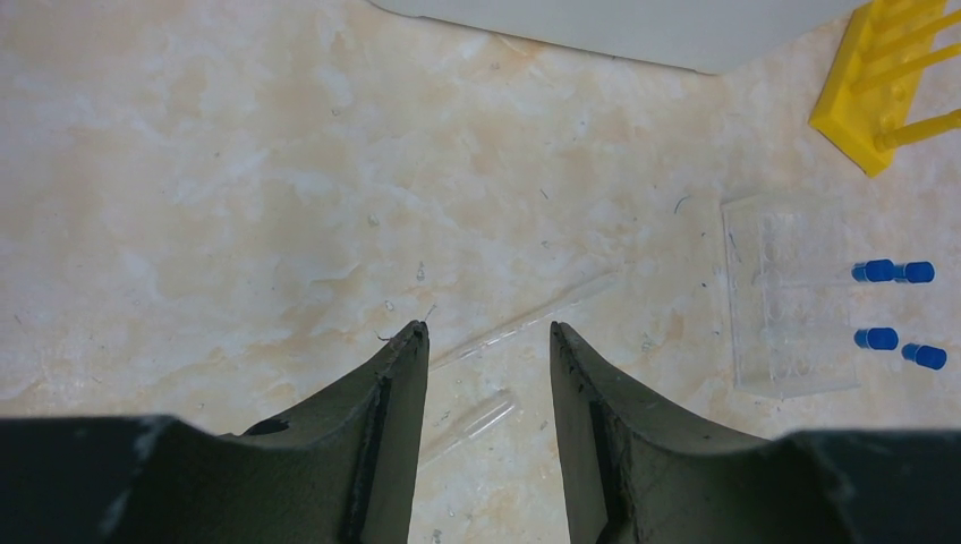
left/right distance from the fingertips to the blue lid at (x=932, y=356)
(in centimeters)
right by 25.6 cm
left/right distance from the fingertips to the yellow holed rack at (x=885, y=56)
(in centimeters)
right by 31.3 cm
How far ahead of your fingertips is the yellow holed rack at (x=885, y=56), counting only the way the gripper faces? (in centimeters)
29.6 cm
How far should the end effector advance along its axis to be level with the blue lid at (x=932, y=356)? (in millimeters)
62 mm
